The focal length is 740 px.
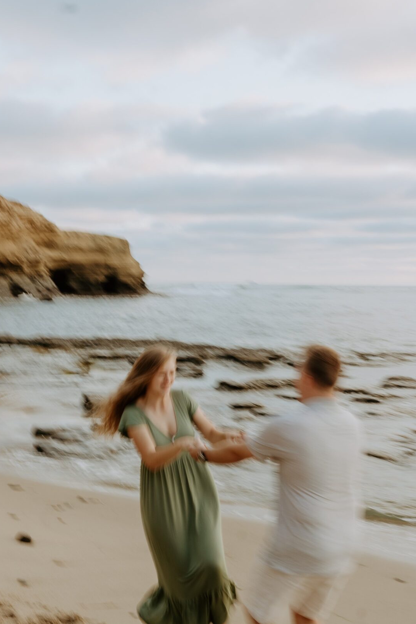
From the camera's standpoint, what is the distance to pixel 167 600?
3583 millimetres

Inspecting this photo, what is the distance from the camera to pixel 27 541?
544 centimetres

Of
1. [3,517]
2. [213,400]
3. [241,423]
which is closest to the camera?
[3,517]

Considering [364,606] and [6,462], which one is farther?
[6,462]

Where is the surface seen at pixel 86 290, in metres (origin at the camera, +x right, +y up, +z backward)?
(-10.80, 1.87, -65.72)

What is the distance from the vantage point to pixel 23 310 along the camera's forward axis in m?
43.1

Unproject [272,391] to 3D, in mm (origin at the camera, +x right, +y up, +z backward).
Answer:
(1353, -1684, -15431)

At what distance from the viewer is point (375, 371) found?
19574mm

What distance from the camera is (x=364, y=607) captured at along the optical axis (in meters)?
4.76

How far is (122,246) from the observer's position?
65264 millimetres

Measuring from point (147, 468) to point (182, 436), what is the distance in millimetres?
259

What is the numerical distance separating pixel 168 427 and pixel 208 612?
3.03ft

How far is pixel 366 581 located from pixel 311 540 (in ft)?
8.35

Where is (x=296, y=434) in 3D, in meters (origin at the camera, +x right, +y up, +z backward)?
(0.36, -0.51, -3.00)

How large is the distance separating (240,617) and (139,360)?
75.3 inches

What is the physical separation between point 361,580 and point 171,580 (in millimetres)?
2235

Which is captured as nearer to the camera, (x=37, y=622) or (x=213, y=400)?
(x=37, y=622)

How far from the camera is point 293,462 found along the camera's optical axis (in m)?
3.03

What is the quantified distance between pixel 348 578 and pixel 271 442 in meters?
2.67

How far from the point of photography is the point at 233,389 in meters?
15.4

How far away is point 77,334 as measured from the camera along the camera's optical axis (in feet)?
93.7

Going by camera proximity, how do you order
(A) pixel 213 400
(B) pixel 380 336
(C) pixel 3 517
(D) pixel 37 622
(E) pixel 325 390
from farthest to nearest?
(B) pixel 380 336 > (A) pixel 213 400 > (C) pixel 3 517 > (D) pixel 37 622 > (E) pixel 325 390

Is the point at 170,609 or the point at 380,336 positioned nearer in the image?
the point at 170,609
